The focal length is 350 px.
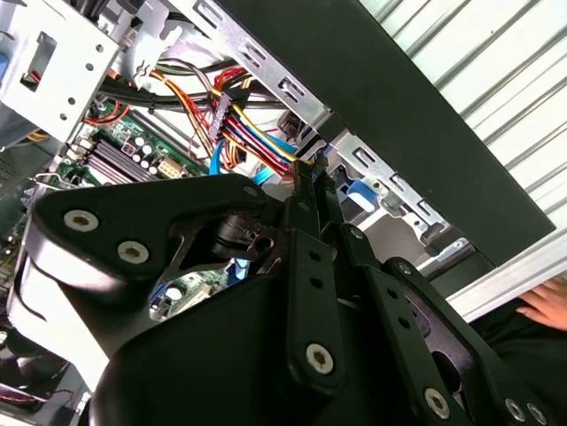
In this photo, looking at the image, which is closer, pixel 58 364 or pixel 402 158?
pixel 402 158

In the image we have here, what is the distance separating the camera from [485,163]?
162mm

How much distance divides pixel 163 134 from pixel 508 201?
0.282 metres

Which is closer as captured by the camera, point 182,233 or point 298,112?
point 182,233

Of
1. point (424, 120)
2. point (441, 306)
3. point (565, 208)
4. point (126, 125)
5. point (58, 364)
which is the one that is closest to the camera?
point (441, 306)

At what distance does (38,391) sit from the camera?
0.325 meters

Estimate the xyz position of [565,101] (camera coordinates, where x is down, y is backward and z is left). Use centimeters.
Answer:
(-10.0, -31.5, -25.7)

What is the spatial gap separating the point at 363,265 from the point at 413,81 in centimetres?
8.2

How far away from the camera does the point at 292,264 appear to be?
88 mm

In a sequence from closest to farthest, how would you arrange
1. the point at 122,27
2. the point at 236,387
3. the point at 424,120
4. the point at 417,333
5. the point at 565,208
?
the point at 236,387 → the point at 417,333 → the point at 424,120 → the point at 122,27 → the point at 565,208

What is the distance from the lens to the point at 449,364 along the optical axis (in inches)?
3.83

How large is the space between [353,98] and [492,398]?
0.376ft

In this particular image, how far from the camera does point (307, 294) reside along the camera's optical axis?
7.9 cm

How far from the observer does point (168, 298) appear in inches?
17.19

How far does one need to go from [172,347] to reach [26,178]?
0.336 meters

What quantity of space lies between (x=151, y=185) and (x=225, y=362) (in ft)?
0.172

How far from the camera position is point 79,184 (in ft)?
1.157

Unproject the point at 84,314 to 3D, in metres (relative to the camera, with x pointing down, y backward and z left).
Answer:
(0.020, -0.068, 0.038)

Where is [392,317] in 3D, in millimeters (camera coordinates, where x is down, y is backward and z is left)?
(26, -85, -27)

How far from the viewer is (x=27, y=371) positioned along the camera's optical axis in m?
0.329

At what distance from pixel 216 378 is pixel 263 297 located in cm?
2.5

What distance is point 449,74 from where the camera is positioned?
0.306 m

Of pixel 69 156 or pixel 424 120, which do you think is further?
pixel 69 156
